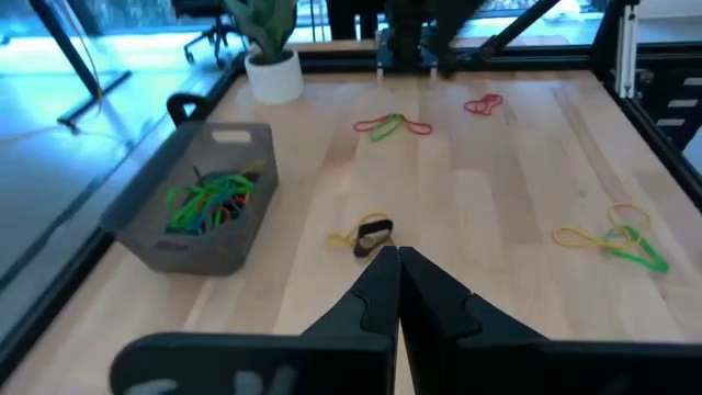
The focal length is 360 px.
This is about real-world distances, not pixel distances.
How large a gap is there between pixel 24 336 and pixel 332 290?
1.012 feet

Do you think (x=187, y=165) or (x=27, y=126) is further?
(x=27, y=126)

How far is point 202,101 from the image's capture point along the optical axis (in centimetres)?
65.2

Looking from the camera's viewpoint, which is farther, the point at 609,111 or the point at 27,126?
the point at 27,126

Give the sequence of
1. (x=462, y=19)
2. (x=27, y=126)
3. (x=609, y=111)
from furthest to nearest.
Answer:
(x=27, y=126)
(x=609, y=111)
(x=462, y=19)

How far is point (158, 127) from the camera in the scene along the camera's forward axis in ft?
7.88

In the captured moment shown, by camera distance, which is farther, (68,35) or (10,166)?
(68,35)

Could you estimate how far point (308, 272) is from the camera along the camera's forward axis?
0.39 m

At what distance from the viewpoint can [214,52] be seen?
3262 millimetres

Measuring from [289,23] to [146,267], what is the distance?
0.44m

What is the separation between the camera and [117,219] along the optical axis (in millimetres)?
378

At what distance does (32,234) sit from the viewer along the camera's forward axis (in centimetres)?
174.0

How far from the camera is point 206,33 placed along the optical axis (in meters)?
3.27

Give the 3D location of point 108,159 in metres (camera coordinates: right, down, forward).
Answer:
(-1.524, -0.257, 2.178)

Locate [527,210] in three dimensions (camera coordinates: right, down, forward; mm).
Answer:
(213, 11, 436)

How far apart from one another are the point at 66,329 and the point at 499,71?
781 millimetres

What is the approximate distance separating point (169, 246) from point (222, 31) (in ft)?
11.32

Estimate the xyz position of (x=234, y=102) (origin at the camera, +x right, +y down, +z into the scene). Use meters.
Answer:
(-0.234, -0.192, 0.691)

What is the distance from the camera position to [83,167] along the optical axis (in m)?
2.14

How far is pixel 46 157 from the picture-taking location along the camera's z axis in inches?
88.42

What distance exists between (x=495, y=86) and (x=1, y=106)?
12.317ft

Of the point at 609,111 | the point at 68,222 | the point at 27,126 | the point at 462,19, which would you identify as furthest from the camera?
the point at 27,126

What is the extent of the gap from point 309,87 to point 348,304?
0.70 meters
